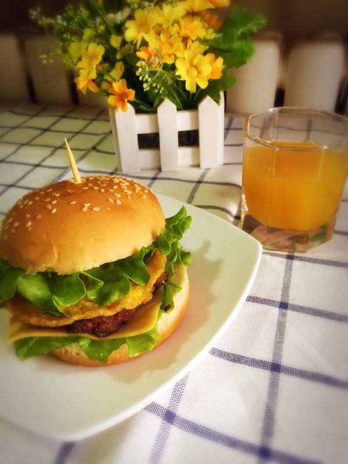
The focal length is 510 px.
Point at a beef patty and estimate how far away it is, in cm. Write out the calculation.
Position in the image: (108, 321)
Edge pixels: (70, 333), (167, 277)
Apparent span = sqrt((167 - 70)^2 + (333 - 277)^2) = 112 px
Actual span ≈ 6.7 cm
Distance = focal length * actual span / apparent span = 510 * 6.7 / 112 = 30.5 cm
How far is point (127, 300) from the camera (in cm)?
30.7
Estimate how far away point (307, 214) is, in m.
0.373
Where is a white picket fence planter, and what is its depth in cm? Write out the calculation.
Position in the image: (169, 137)
Edge pixels: (115, 142), (223, 131)
Apparent span = sqrt((223 - 115)^2 + (142 - 131)^2) = 109 px
Actual span ≈ 10.1 cm
Distance = focal length * actual span / apparent span = 510 * 10.1 / 109 = 47.3 cm
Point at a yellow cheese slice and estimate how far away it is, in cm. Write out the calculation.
Position in the image: (126, 330)
Edge pixels: (7, 336), (157, 317)
Apparent span = sqrt((157 - 7)^2 + (336 - 317)^2) = 151 px
Actual span ≈ 9.1 cm
Distance = focal length * actual span / apparent span = 510 * 9.1 / 151 = 30.7 cm
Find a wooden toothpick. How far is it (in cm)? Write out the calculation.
Position in the image: (73, 164)
Edge pixels: (65, 138), (79, 183)
Apparent span = sqrt((79 - 65)^2 + (183 - 138)^2) = 47 px
Actual span ≈ 3.0 cm
Distance = focal length * actual span / apparent span = 510 * 3.0 / 47 = 32.6 cm
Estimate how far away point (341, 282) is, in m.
0.352
